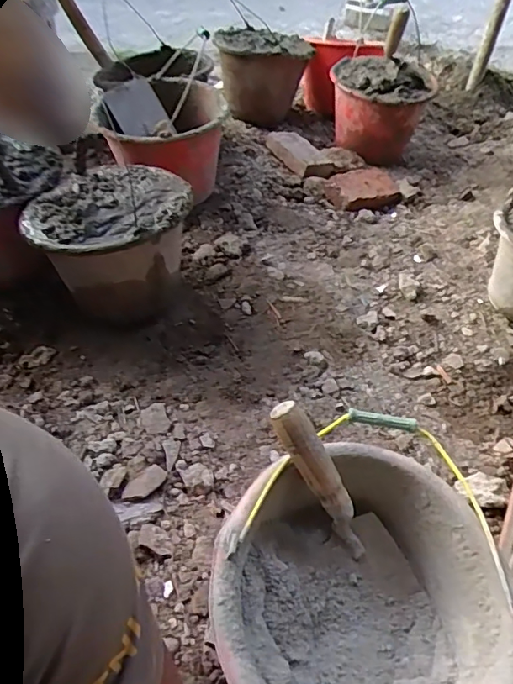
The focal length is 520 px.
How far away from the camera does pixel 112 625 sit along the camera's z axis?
24.0 centimetres

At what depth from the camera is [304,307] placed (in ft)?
3.316

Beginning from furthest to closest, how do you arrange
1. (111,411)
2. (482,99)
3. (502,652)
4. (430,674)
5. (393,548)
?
1. (482,99)
2. (111,411)
3. (393,548)
4. (430,674)
5. (502,652)

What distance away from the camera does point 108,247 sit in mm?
792

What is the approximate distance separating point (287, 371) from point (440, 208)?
0.715 meters

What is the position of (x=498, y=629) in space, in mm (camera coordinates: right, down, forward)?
(222, 265, 477)

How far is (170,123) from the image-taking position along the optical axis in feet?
3.508

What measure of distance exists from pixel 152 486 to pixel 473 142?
1520 millimetres

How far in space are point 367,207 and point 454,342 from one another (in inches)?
18.02

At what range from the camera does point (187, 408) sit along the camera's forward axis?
83.2 cm

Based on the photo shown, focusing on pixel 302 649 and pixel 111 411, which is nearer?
pixel 302 649

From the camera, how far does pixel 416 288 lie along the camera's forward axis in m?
1.038

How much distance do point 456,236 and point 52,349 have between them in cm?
89.9

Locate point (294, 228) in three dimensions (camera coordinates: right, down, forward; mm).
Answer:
(85, -253, 1158)

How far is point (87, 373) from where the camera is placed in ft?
2.909

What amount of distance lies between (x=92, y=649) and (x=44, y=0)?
1463 mm

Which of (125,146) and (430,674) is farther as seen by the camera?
(125,146)

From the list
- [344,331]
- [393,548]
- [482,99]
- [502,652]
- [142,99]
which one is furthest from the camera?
[482,99]

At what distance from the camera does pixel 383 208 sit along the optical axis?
50.54 inches

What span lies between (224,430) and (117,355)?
0.799ft

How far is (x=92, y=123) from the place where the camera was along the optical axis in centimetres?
121.6

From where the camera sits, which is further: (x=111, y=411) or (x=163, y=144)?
(x=163, y=144)

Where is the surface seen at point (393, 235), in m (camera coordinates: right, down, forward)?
(0.308, -0.240, 1.170)
